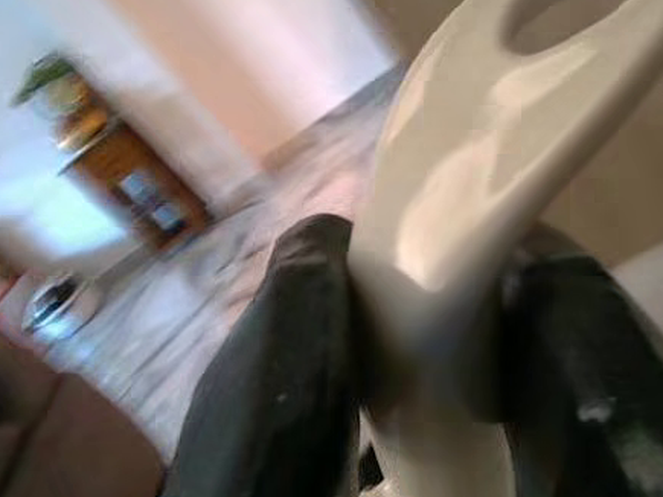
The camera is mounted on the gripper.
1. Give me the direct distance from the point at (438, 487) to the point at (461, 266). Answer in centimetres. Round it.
The distance is about 4 cm.
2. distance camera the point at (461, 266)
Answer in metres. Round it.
The point at (461, 266) sits about 0.07 m away.
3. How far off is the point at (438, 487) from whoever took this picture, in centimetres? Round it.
Roughly 9 cm.
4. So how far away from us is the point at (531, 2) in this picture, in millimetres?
Looks like 77 mm.
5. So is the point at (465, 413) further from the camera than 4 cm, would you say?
Yes
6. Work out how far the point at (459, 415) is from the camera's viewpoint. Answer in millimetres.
The depth is 78 mm.
